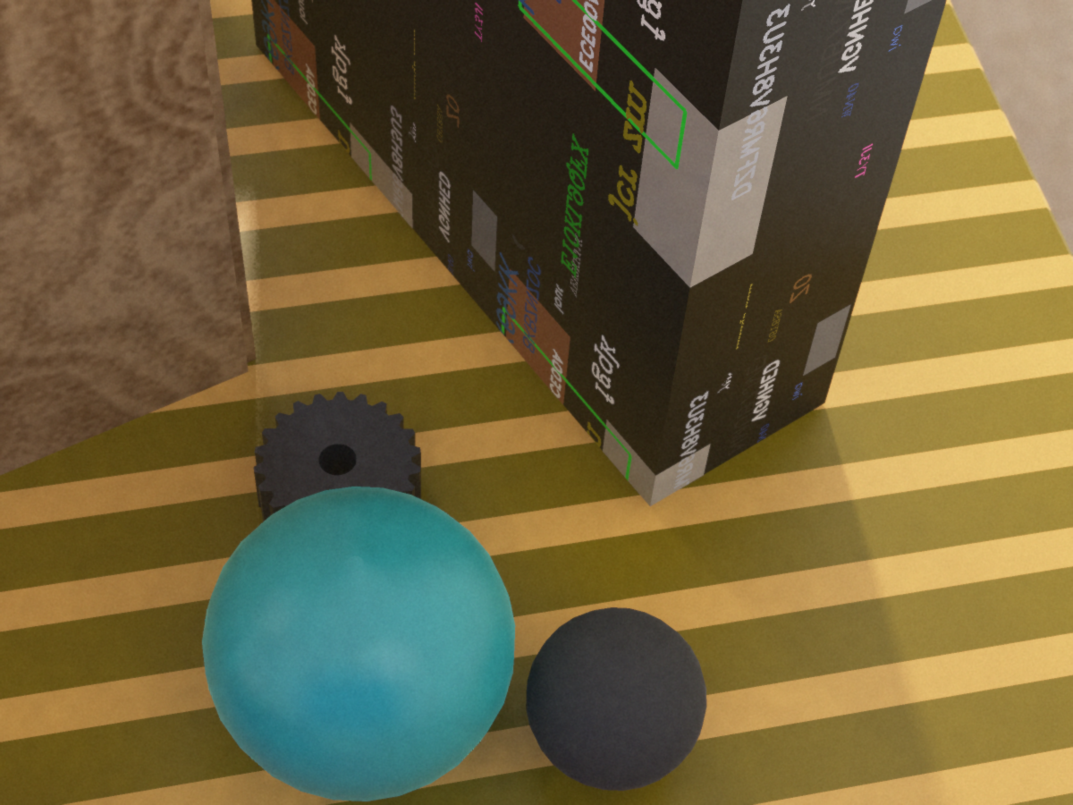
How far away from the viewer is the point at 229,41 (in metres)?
0.546

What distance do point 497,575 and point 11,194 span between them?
13.0cm

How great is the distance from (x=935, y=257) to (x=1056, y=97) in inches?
20.37

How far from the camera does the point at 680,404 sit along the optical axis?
1.398ft

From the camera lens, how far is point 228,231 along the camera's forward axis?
432 millimetres

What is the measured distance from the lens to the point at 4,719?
41.8cm

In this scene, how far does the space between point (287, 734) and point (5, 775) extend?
0.267ft

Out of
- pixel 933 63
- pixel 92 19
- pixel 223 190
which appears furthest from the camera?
pixel 933 63

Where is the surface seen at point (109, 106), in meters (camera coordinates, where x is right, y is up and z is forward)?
(-0.089, 0.061, 0.383)

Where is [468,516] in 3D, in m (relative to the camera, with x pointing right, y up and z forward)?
(-0.017, -0.028, 0.455)

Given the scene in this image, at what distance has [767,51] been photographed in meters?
0.339

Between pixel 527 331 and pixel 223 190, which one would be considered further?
pixel 527 331

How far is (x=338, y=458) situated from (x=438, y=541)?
0.258 feet

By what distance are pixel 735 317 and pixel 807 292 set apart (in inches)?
0.92

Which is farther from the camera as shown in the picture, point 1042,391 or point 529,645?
point 1042,391

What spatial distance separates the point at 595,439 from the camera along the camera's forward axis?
46.8 cm

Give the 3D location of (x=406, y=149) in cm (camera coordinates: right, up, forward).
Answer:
(-3.4, 6.6, 48.4)

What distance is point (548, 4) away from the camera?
38.2 centimetres

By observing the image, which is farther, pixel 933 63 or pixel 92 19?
pixel 933 63

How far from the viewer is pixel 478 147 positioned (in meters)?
0.445

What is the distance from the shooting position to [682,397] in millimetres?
424

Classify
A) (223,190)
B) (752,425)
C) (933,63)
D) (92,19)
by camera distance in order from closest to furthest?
(92,19)
(223,190)
(752,425)
(933,63)

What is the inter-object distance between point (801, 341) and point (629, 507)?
60 mm
